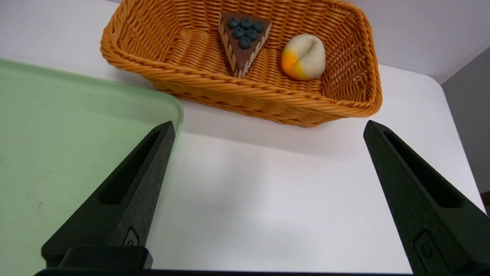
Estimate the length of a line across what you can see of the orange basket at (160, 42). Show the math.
Physical size ≈ 28.5 cm
Edges: (110, 63), (376, 63)
Size in pixels = 376 - 110 = 266 px
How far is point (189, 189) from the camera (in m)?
0.271
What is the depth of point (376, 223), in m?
0.288
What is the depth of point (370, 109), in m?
0.255
